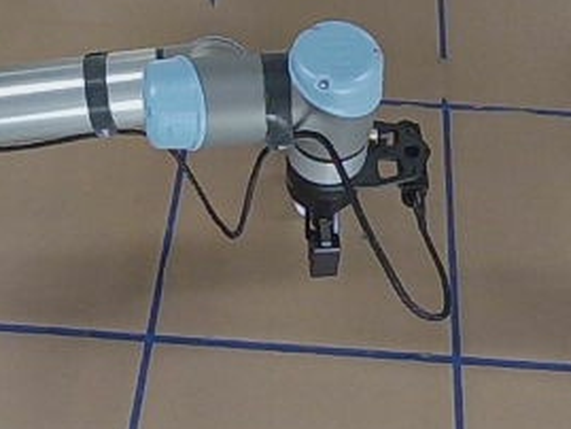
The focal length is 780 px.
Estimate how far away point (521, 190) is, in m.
1.16
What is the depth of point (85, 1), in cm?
136.9
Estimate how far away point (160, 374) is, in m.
1.00
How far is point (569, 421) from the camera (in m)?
0.96
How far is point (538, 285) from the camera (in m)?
1.07
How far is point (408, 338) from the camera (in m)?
1.03
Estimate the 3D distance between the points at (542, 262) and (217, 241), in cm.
45.4
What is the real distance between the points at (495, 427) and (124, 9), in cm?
87.9
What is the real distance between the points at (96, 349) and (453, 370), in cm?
46.0
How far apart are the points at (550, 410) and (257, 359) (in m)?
0.37
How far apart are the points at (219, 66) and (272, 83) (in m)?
0.04
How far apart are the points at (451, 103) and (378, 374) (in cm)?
45.3
